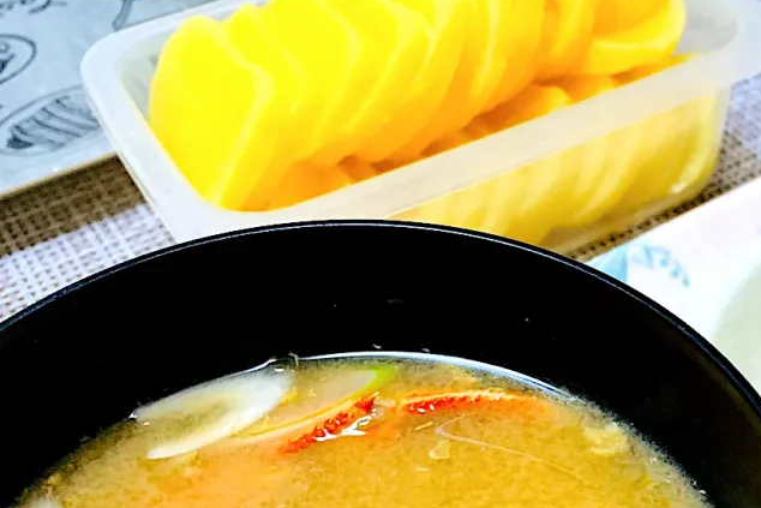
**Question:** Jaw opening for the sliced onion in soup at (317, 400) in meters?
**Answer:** 0.011

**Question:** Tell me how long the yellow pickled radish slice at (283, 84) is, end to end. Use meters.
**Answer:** 0.038

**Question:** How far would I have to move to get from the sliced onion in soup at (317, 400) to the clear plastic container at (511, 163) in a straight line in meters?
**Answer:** 0.083

